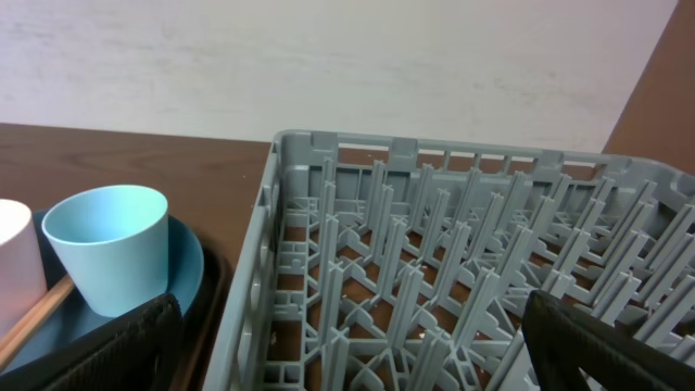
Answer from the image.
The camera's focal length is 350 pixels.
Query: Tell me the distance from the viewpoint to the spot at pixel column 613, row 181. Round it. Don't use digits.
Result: seventeen inches
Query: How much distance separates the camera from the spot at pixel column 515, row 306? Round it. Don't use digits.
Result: thirteen inches
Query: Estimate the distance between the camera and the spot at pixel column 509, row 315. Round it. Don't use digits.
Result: thirteen inches
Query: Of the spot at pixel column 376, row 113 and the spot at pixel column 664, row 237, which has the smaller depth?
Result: the spot at pixel column 664, row 237
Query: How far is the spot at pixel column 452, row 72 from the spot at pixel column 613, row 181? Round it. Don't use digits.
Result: eleven inches
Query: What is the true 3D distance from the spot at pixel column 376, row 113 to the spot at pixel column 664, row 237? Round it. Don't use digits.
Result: sixteen inches
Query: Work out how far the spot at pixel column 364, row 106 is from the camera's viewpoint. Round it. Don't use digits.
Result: twenty-three inches
